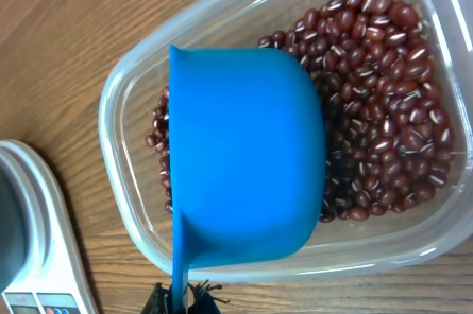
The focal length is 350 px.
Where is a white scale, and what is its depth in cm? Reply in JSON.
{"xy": [48, 295], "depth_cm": 34.6}
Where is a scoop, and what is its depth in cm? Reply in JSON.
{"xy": [247, 121], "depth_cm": 10.4}
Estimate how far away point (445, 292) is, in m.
0.17
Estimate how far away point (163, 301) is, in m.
0.08
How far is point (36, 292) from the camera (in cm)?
35.9
